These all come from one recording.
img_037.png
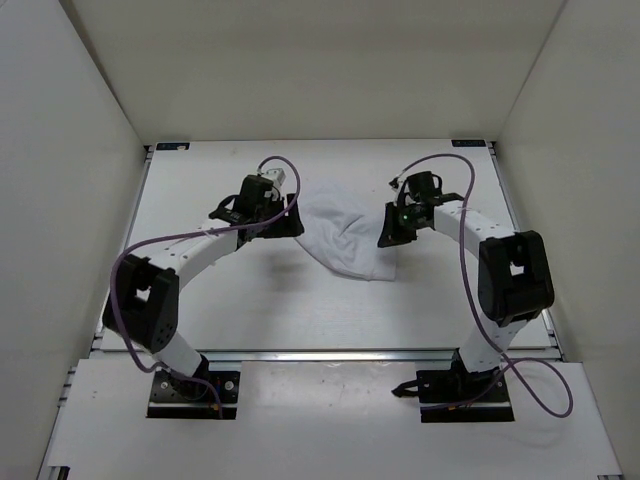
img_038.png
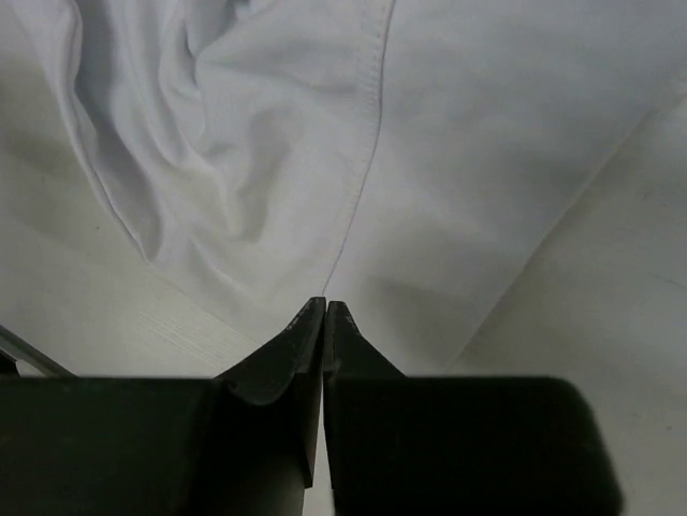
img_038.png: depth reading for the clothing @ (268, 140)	18.6 cm
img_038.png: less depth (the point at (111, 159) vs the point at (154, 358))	the point at (111, 159)
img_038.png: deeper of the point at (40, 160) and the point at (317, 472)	the point at (40, 160)
